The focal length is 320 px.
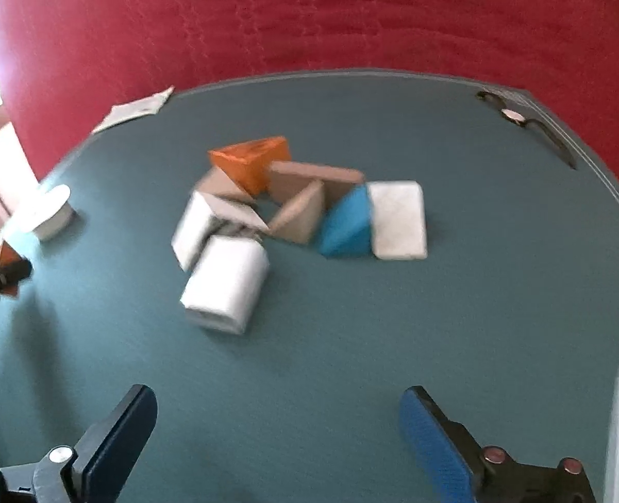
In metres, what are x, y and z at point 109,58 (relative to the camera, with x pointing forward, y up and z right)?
(0.463, 0.413, -0.381)

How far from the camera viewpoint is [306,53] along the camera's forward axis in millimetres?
468

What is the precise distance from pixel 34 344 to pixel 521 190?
385 millimetres

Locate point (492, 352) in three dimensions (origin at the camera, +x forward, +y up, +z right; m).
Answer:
(0.129, -0.044, 0.089)

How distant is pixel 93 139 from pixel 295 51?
0.368m

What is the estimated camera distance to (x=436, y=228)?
19.0 centimetres

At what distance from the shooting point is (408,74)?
1.432 feet

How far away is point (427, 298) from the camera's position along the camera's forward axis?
0.507 feet

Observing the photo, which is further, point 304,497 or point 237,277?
point 237,277

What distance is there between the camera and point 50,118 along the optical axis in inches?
21.50

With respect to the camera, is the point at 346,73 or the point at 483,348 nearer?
the point at 483,348

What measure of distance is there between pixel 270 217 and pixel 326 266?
5.7cm

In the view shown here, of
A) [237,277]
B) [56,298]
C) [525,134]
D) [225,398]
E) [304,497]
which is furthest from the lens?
[525,134]

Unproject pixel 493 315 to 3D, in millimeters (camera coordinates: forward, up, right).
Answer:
(143, -29, 96)

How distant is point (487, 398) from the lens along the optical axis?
0.114 m

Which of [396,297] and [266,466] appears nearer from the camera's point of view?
[266,466]

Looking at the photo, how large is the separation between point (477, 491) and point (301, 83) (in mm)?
479

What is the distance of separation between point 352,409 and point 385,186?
11.7 centimetres

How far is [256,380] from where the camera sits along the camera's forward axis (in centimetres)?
13.1

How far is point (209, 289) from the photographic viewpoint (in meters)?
0.144

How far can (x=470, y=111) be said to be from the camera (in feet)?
1.078

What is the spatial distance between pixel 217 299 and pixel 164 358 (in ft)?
0.145

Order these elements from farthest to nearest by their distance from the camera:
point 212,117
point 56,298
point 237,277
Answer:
1. point 212,117
2. point 56,298
3. point 237,277
